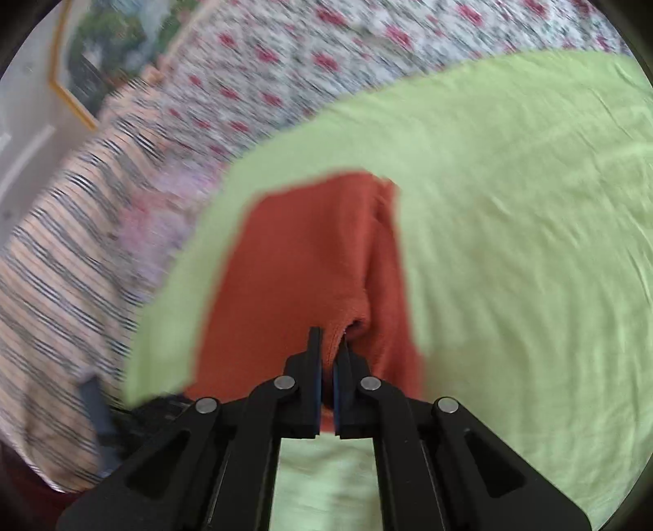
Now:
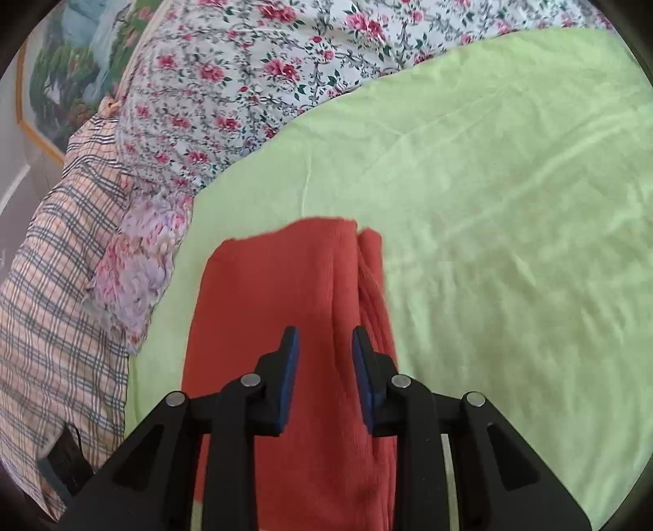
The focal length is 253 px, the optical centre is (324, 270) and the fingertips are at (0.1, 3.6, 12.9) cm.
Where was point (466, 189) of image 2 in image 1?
[467, 166]
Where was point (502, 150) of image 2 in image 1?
[495, 139]
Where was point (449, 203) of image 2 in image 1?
[452, 174]
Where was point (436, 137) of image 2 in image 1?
[447, 128]
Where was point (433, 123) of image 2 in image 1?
[445, 118]
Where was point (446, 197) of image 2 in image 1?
[450, 170]
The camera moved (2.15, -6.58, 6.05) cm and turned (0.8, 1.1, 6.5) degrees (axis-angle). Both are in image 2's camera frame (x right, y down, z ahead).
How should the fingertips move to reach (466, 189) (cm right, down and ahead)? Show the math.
Match in image 1: (467, 166)
Lens distortion: too large to triangulate
Estimated depth ≈ 18.3 cm
Right of the camera ≈ 12.1 cm
Down from the camera ≈ -6.9 cm
From the fingertips = (right, down, depth) - fingertips = (12.1, -6.9, 18.3) - (0.1, 3.6, 12.9) = (12.0, -10.5, 5.4) cm
Between the fingers? no
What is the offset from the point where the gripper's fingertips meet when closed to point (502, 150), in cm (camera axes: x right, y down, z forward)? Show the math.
Match in image 1: (495, 139)
Lens distortion: too large to triangulate
Estimated depth ≈ 16.2 cm
Right of the camera ≈ 15.6 cm
Down from the camera ≈ -10.5 cm
From the fingertips = (right, down, depth) - fingertips = (15.6, -10.5, 16.2) - (0.1, 3.6, 12.9) = (15.5, -14.1, 3.3) cm
Between the fingers? no
